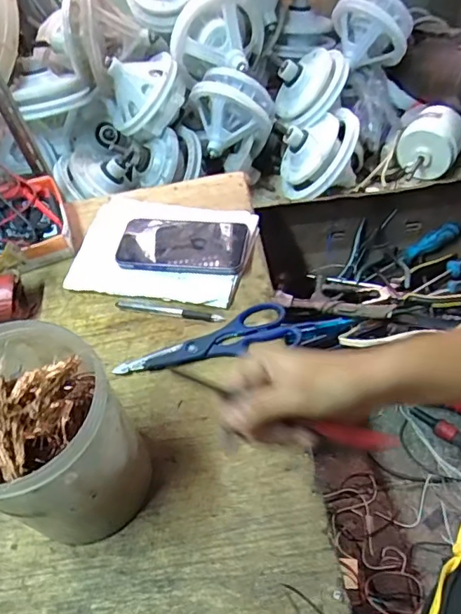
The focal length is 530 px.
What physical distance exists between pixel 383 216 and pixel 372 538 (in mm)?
514

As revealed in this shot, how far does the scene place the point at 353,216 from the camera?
0.902 m

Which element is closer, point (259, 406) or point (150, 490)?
point (259, 406)

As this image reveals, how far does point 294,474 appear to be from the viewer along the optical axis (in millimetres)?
501

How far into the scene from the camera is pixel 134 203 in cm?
77.7

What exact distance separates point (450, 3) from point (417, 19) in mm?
65

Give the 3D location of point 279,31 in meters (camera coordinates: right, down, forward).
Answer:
(0.088, -0.482, 0.973)

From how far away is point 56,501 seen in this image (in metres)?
0.395

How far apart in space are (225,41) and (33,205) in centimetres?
42.5

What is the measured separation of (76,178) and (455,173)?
652 millimetres

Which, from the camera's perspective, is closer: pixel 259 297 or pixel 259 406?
pixel 259 406

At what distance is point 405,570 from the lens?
2.337ft

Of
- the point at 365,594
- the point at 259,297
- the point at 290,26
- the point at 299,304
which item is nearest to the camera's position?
the point at 259,297

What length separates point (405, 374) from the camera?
0.360m

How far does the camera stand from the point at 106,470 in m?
0.420

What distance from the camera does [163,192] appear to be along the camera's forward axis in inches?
30.29

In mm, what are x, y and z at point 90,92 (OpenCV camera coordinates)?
(-233, -358, 936)

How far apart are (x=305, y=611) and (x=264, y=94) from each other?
2.546 feet

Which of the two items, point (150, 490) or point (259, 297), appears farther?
point (259, 297)

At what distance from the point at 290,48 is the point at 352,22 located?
0.375ft

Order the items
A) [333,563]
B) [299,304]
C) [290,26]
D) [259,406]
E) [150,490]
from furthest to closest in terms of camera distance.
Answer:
[290,26] → [299,304] → [150,490] → [333,563] → [259,406]

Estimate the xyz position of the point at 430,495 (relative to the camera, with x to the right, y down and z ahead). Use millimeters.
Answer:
(306, 289, 771)

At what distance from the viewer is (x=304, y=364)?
0.350 metres
